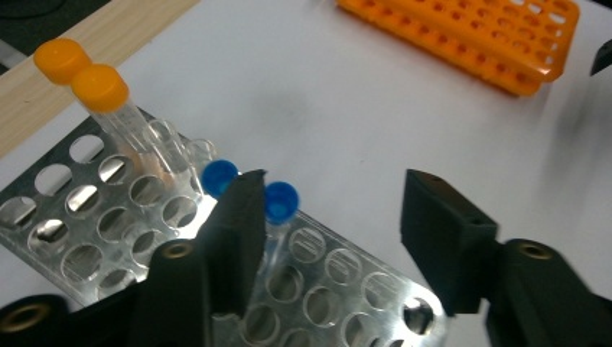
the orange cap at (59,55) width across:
0.8 inches
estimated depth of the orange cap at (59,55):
5.7 inches
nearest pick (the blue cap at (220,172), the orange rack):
the blue cap
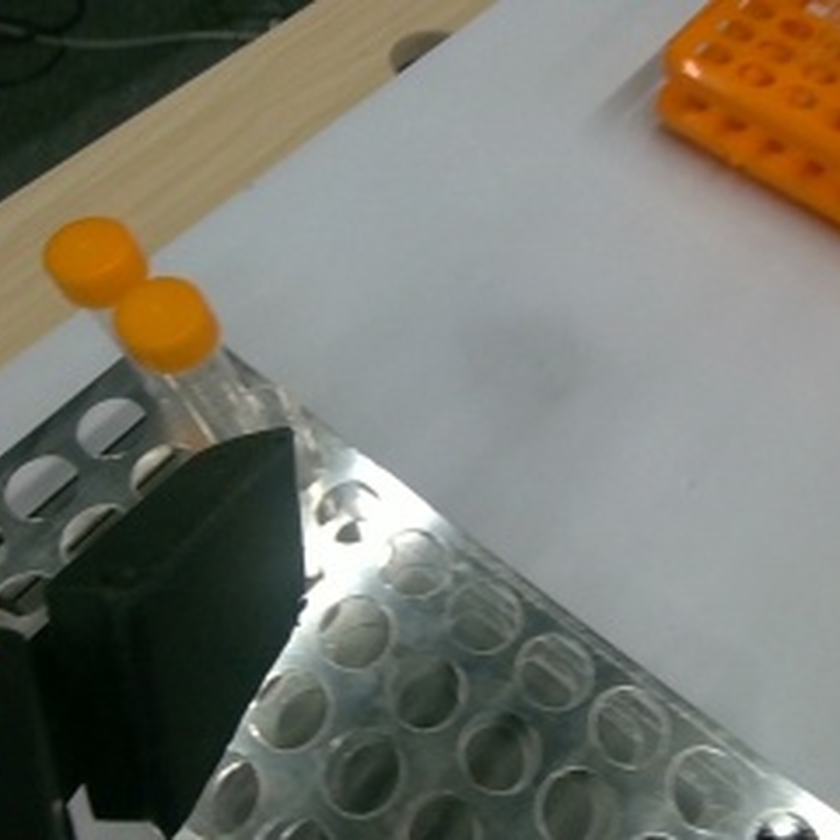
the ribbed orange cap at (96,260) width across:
0.8 inches
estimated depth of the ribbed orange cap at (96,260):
7.0 inches
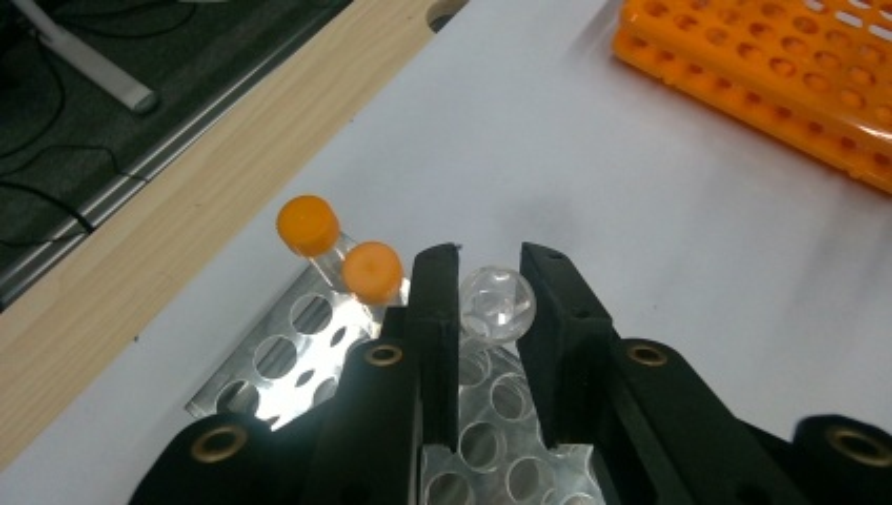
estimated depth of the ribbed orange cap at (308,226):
6.4 inches
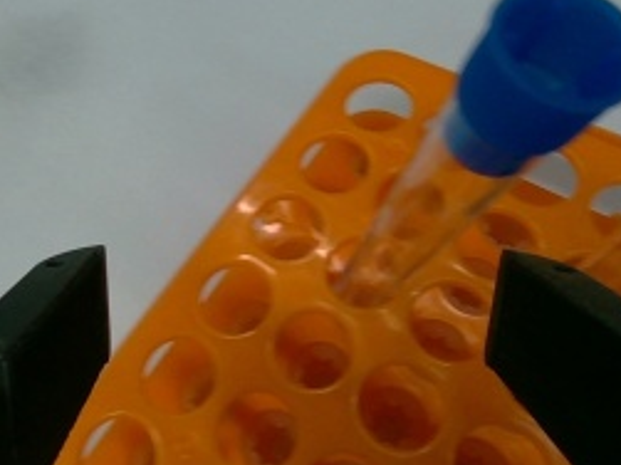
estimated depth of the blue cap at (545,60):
2.4 inches
